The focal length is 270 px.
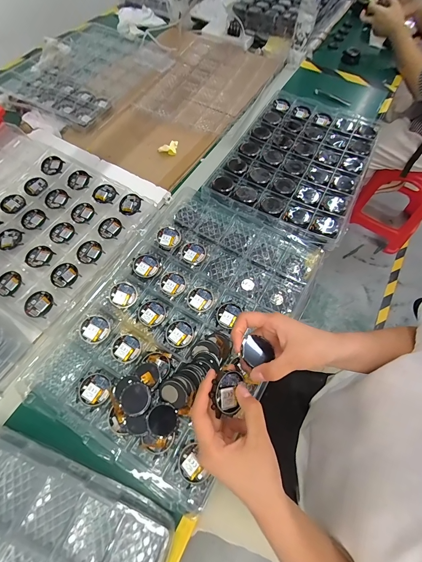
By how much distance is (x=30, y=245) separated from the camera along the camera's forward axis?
19.35 inches

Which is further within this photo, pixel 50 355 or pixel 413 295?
pixel 413 295

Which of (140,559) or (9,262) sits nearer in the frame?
(140,559)

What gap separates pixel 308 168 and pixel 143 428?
615 millimetres

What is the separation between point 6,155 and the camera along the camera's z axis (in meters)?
0.584

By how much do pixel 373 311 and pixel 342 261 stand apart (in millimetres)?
290

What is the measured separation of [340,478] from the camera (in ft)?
1.056

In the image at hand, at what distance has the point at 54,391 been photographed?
39.1 cm

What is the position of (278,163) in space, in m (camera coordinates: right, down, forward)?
(0.159, -0.277, 0.636)

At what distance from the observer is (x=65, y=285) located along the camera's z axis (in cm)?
45.1

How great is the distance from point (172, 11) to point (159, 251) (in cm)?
102.7

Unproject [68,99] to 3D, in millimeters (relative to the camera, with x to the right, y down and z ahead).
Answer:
(-374, -478, 713)

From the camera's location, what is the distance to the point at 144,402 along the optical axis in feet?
1.231

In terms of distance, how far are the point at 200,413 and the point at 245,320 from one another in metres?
0.113

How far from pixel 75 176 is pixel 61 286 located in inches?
9.94

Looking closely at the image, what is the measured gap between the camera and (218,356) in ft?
1.335

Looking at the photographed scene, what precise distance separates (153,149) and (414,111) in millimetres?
1074

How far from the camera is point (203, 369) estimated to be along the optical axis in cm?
39.0

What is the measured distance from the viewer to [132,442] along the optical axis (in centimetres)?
37.0

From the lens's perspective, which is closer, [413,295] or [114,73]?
[114,73]

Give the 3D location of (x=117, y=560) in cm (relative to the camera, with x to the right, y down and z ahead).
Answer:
(-11.3, 33.9, 32.8)

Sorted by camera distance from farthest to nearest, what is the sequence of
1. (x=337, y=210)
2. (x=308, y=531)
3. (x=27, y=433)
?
(x=337, y=210) > (x=27, y=433) > (x=308, y=531)

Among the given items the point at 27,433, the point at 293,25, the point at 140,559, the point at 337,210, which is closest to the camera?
the point at 140,559
